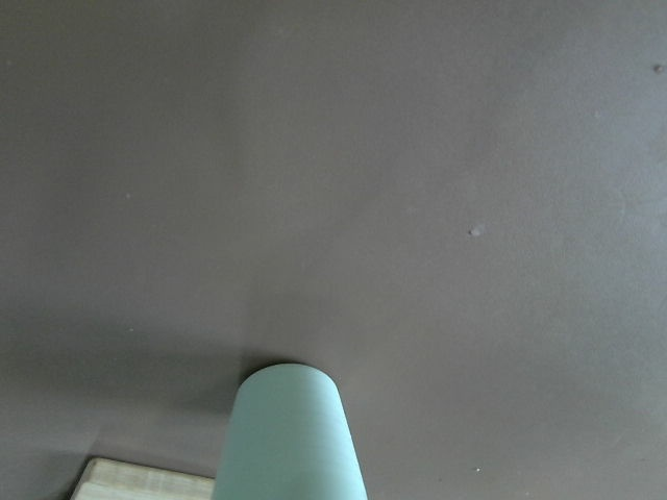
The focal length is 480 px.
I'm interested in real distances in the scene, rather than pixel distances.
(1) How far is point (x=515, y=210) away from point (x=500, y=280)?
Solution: 4.1 centimetres.
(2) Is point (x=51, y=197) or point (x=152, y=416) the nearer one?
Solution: Point (x=51, y=197).
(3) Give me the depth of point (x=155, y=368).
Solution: 25.7 centimetres.
